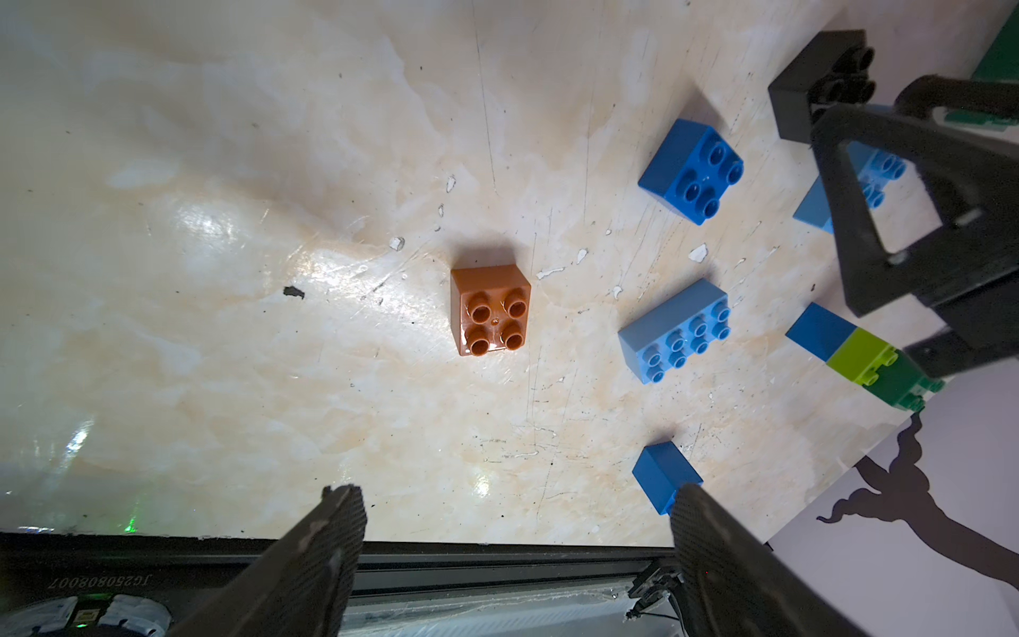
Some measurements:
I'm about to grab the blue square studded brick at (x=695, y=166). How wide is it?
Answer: 3.5 cm
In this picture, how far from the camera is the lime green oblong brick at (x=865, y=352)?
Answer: 23.8 cm
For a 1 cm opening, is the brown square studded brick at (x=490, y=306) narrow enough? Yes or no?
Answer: no
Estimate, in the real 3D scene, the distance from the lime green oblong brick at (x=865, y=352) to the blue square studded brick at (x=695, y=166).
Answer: 19.9 cm
